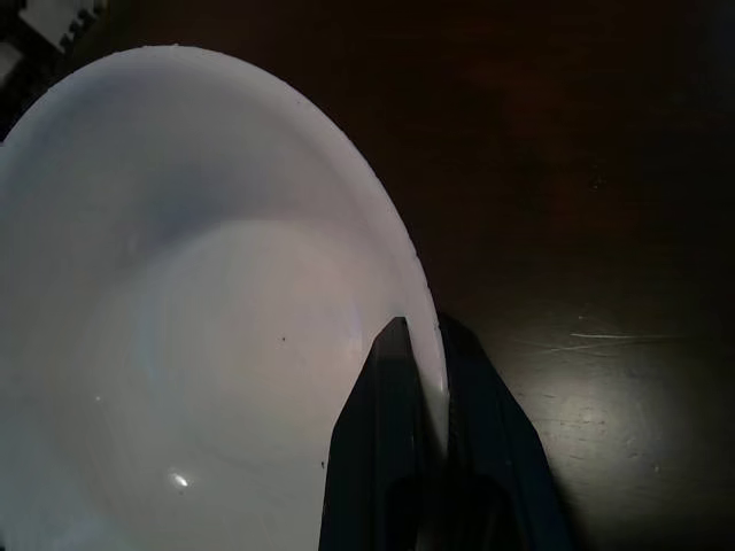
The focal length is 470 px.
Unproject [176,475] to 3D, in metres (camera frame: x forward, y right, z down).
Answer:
(0.135, -0.056, 0.060)

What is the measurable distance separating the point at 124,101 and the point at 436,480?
0.103 meters

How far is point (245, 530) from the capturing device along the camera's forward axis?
12.1cm

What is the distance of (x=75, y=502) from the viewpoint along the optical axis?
0.438 feet

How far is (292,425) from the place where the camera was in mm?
125

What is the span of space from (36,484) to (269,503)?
0.069 meters

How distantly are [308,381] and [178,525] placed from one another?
2.18 inches

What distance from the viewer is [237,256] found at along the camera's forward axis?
130mm

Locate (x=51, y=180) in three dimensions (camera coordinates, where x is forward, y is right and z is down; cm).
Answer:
(12.1, -8.2, -2.3)

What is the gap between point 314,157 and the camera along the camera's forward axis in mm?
93

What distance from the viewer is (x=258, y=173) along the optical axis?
115 mm

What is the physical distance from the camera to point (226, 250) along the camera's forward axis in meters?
0.131

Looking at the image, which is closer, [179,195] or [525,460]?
[525,460]

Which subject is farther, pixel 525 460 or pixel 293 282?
pixel 293 282

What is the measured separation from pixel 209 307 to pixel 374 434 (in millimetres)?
81

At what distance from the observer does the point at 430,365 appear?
0.078m

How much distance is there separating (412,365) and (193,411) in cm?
8.7

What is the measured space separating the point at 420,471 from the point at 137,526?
0.351 ft

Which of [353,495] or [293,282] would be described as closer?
[353,495]

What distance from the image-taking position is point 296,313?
12.3cm

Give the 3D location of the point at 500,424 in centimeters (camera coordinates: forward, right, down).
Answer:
(7.0, 2.0, 2.3)
